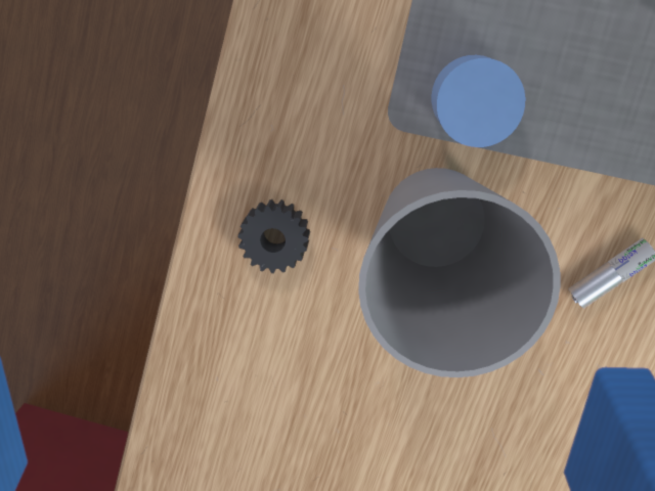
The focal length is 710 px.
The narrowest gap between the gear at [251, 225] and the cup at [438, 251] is 4.0cm.
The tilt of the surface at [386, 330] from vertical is 7°.
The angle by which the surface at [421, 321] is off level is 83°.
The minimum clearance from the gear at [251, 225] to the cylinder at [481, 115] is 9.1cm.
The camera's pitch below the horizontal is 72°.
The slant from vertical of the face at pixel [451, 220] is 90°.
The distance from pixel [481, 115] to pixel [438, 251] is 8.7cm.
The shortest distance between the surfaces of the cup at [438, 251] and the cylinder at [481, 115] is 1.5cm.
